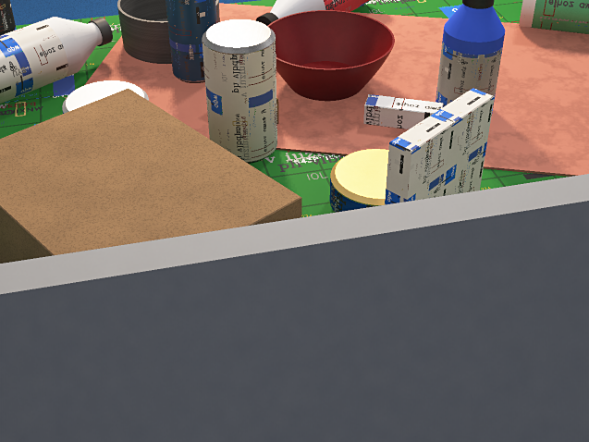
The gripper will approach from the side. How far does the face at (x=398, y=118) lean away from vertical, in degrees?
Around 0 deg.

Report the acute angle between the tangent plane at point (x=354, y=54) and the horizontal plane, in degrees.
Around 57 deg.

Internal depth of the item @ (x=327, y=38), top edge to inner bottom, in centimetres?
Around 4.9cm.

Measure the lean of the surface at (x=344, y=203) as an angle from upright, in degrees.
Around 0 deg.

